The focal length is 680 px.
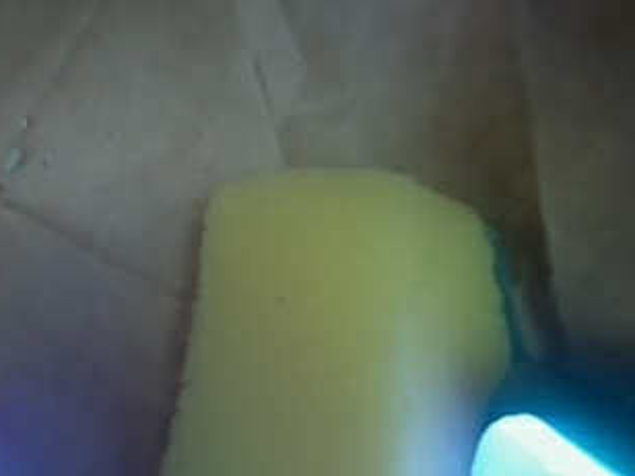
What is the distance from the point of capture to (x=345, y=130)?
8.8 cm

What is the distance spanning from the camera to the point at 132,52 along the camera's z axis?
8.2cm

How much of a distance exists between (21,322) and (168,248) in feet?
0.07

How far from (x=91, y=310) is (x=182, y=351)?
13mm

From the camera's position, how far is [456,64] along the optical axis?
0.274 ft

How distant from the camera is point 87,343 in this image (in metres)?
0.08

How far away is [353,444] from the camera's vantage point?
0.280ft

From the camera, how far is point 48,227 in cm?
7.8

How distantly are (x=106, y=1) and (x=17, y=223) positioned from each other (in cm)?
2.9

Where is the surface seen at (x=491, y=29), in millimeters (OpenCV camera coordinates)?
(20, -24, 81)

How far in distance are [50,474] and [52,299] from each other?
0.072ft

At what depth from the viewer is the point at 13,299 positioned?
0.08 meters

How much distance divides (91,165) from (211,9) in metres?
0.03

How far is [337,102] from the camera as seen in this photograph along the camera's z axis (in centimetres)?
8.8

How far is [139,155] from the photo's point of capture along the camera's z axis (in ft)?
0.27

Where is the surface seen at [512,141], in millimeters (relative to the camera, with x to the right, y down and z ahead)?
(23, -11, 84)

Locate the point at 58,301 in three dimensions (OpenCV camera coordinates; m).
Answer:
(-0.031, 0.008, 0.079)

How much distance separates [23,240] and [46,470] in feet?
0.09
